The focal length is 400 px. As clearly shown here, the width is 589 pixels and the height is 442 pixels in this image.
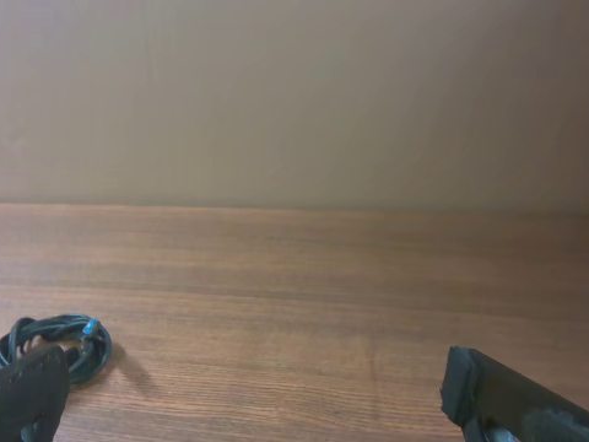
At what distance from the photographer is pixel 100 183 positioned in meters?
0.63

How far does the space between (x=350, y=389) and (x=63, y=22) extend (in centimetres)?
58.6

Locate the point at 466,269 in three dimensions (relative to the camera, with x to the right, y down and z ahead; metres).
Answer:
(0.202, 0.057, 0.486)

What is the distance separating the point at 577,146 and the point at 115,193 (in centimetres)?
70.5

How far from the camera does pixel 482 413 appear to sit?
86mm

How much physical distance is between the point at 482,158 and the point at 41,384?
2.090ft

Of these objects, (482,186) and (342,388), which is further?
(482,186)

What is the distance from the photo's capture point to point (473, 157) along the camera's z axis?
1.999 feet

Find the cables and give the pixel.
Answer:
(95, 351)

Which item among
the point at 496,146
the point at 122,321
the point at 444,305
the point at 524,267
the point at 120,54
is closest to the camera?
the point at 122,321

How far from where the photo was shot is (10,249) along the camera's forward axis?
0.50 metres

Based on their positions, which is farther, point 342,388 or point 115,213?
point 115,213

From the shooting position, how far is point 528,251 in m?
0.53

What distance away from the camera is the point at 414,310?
41.2 cm

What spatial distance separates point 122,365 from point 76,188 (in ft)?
1.36

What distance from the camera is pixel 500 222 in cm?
59.9

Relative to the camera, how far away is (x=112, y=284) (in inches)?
17.14

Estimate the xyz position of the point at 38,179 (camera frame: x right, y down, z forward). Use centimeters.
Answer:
(-42.9, -6.9, 63.0)
